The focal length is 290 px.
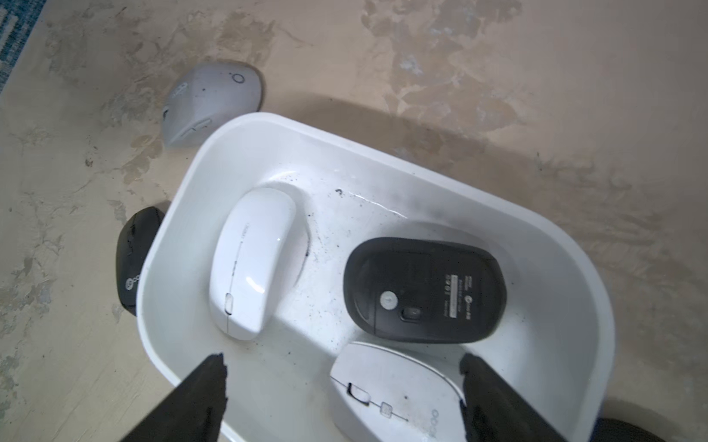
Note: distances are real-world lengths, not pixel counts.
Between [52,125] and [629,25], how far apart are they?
59.4cm

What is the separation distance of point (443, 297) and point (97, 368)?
32.4 cm

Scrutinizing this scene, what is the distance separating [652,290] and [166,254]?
1.004 ft

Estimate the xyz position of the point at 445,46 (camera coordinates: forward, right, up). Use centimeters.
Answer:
(23.5, 7.4, 13.3)

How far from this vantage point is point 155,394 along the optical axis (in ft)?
0.826

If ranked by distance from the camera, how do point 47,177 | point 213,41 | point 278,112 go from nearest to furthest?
point 278,112 < point 213,41 < point 47,177

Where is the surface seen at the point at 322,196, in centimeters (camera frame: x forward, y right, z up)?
(24.0, -2.7, 1.9)

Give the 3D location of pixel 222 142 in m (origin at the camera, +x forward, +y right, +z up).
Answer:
(0.199, -0.093, 0.051)

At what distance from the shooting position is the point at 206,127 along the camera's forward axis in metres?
0.254

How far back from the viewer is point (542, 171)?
20.3 cm

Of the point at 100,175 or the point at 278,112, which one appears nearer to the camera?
the point at 278,112

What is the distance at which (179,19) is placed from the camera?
324 millimetres

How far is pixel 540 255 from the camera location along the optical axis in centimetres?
15.4

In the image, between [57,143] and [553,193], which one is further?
[57,143]

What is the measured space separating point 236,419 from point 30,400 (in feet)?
0.979

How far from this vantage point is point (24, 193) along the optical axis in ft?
1.125

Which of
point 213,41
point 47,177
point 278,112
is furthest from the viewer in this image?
point 47,177

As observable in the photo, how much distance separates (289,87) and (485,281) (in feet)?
0.738

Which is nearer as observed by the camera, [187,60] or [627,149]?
[627,149]

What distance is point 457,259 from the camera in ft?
0.601

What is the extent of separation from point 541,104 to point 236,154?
224 millimetres

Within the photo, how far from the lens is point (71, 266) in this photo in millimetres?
302

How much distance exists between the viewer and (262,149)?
22.0 centimetres
